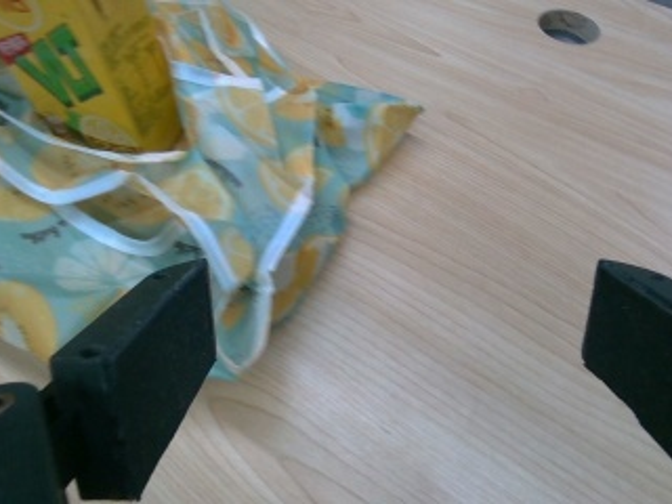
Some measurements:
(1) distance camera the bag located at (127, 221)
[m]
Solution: 0.212m
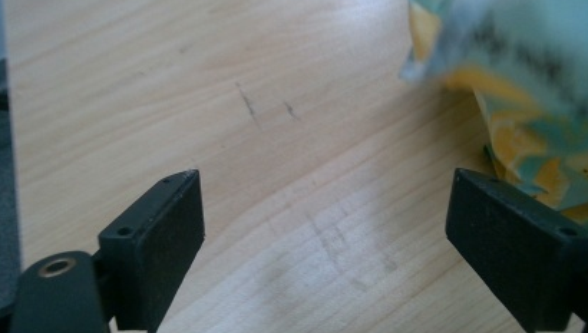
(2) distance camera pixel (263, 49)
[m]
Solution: 0.210m
